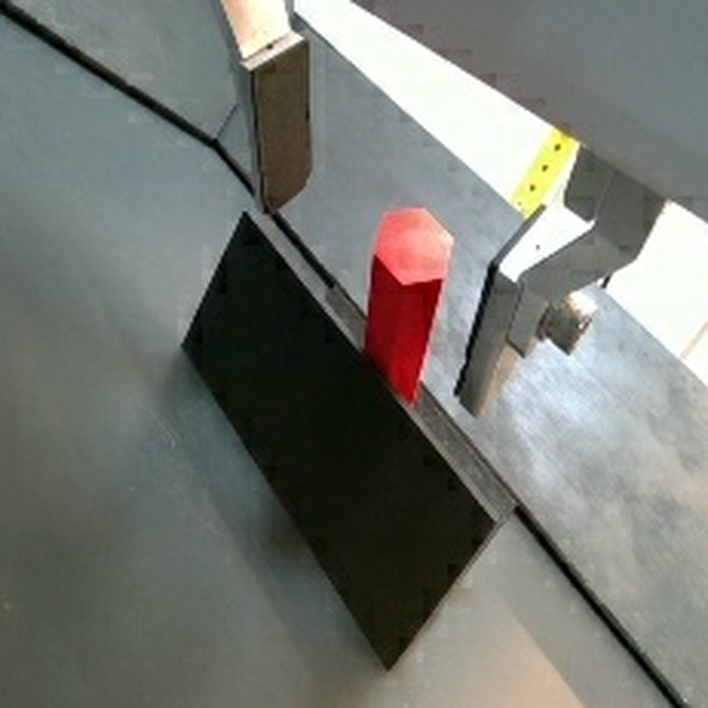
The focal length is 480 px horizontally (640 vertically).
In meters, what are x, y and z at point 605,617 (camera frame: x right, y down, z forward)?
(0.171, 0.135, 0.326)

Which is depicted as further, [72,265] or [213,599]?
[72,265]

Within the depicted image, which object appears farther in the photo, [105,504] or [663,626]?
[663,626]

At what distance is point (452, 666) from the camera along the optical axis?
167 mm

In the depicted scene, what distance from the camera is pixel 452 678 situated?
0.162m

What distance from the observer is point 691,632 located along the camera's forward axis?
315mm

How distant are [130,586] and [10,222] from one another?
12.1cm

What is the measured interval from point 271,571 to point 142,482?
41mm

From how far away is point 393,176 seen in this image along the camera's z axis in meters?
0.493

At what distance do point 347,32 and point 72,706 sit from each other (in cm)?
79.7

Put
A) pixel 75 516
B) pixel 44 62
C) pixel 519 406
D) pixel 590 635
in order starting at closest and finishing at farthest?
pixel 75 516 → pixel 590 635 → pixel 44 62 → pixel 519 406

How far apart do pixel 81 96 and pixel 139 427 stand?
0.259 meters

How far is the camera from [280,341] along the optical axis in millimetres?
167

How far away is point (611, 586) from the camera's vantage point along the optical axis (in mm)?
325

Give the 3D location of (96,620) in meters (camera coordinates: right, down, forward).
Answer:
(-0.052, 0.040, 0.094)

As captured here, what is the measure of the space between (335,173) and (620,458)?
322 mm

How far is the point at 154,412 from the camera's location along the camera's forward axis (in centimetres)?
15.0

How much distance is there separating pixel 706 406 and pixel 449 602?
317mm

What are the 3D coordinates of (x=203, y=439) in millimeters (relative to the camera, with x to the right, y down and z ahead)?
(-50, 22, 158)

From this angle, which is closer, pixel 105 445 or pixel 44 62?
pixel 105 445

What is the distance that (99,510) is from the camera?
0.112 metres

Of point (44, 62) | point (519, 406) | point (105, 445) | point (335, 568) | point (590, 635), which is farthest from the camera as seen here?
point (519, 406)

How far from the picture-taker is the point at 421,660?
157 mm
